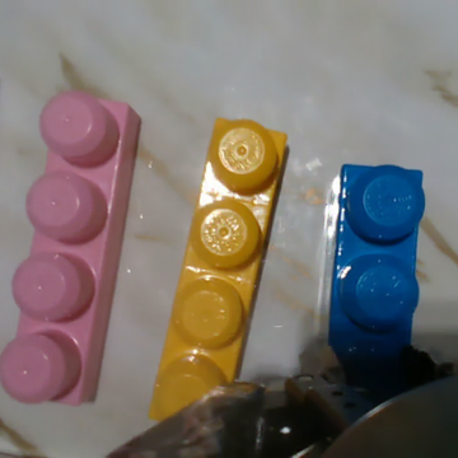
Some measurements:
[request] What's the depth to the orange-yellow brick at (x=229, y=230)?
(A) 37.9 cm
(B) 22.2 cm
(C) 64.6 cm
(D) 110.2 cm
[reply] (B) 22.2 cm
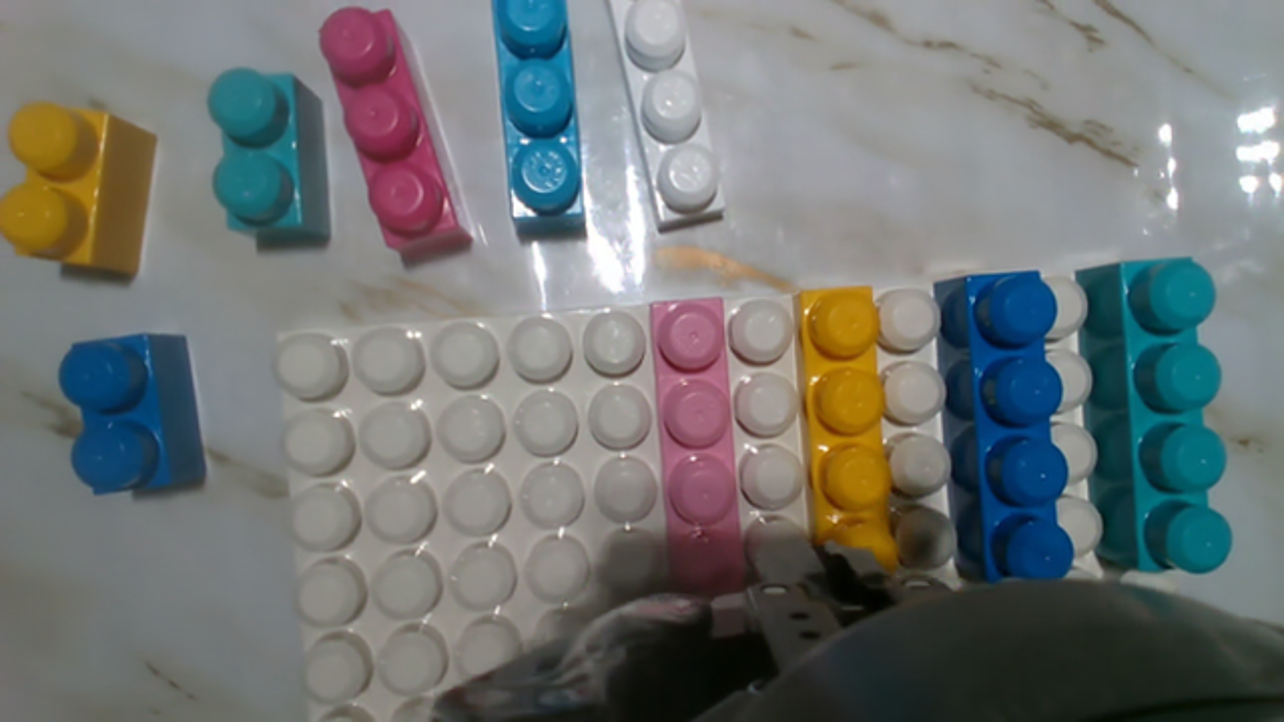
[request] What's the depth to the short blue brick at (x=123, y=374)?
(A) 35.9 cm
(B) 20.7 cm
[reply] (A) 35.9 cm
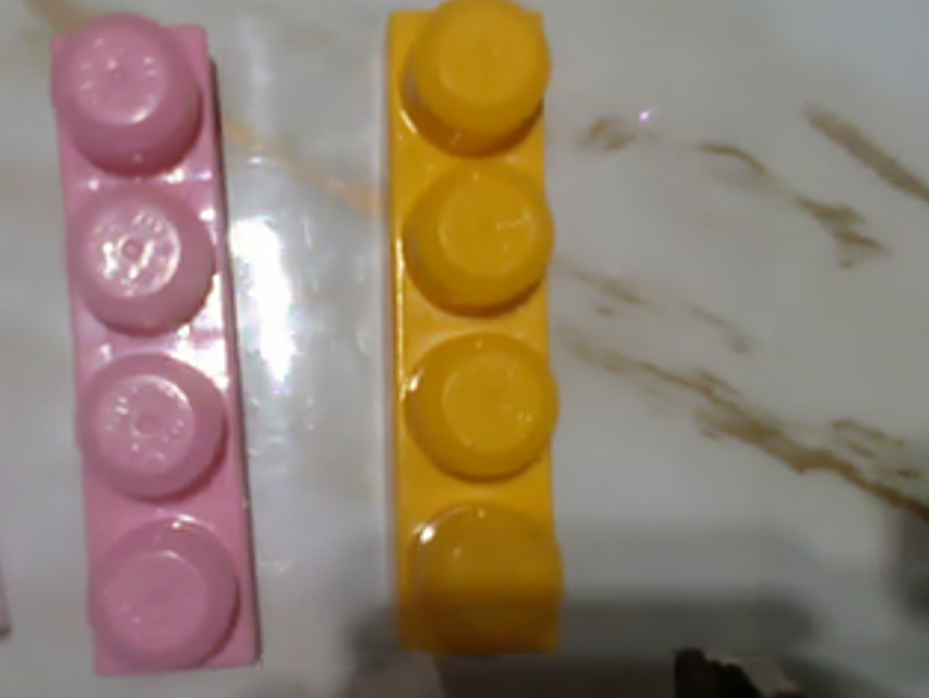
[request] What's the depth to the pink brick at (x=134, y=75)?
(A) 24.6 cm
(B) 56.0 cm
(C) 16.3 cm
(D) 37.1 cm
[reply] (A) 24.6 cm
